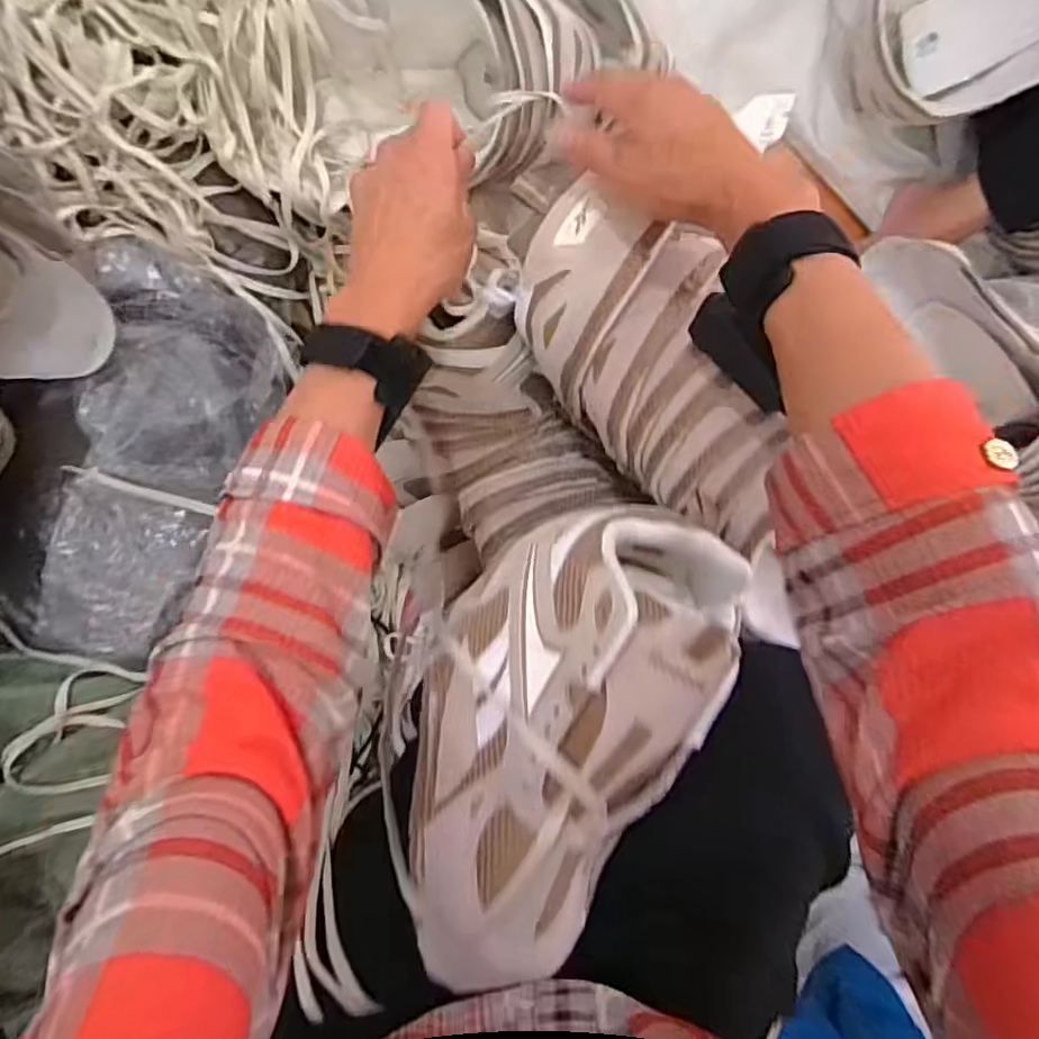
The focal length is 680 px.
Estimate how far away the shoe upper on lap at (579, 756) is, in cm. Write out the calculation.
Endpoints: (702, 529), (425, 969)
Physical span ≈ 26.2 cm
Span in the image = √((702 - 425)² + (969 - 529)²) = 520 px
Depth = focal length · physical span / span in the image = 680 · 26.2 / 520 = 34.3 cm
